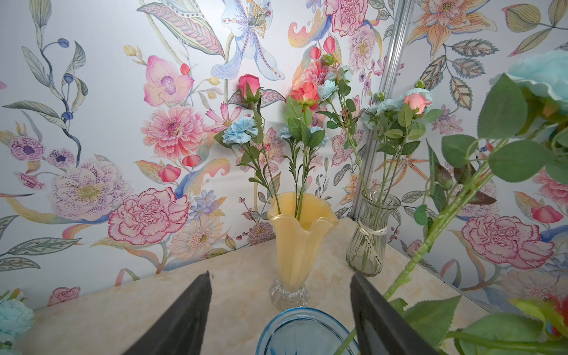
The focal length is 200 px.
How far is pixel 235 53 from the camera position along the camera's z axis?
1.469ft

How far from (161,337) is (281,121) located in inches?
21.14

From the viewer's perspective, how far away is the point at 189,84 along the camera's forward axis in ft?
1.371

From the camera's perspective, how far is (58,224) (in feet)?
1.212

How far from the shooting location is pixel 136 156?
1.326 ft

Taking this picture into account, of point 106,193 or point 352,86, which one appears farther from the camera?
point 352,86

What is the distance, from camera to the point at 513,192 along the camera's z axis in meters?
0.508

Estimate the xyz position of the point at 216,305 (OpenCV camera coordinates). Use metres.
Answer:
(-0.141, 0.272, 0.436)

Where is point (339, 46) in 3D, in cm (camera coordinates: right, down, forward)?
(17.4, -35.4, 59.4)

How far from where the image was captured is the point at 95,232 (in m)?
0.403

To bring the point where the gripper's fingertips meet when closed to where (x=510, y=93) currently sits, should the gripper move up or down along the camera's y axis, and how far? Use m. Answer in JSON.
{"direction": "up", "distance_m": 0.110}

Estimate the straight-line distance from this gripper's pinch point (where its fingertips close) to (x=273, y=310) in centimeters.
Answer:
41.8

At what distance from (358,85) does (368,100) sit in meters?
0.081

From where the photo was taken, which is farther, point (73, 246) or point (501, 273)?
point (501, 273)

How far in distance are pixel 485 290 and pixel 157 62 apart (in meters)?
0.984

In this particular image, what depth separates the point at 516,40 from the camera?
19.09 inches

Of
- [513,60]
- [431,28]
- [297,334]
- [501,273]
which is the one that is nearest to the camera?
[297,334]

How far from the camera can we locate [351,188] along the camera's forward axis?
0.845 meters

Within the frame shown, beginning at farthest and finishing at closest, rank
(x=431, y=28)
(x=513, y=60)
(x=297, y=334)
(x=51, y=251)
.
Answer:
1. (x=431, y=28)
2. (x=513, y=60)
3. (x=51, y=251)
4. (x=297, y=334)

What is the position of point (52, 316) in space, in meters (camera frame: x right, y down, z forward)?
(-0.434, 0.256, 0.377)

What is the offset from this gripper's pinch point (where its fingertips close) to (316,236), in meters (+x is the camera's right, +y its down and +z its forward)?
(0.065, 0.061, 0.278)

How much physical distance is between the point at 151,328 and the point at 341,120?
0.590 meters

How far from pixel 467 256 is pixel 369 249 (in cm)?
33.2

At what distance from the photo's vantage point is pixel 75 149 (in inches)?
13.94

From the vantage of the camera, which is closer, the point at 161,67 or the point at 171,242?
the point at 161,67

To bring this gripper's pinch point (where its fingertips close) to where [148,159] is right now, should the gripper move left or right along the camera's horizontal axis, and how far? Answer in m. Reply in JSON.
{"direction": "left", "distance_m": 0.278}

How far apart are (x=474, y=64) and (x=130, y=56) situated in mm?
835
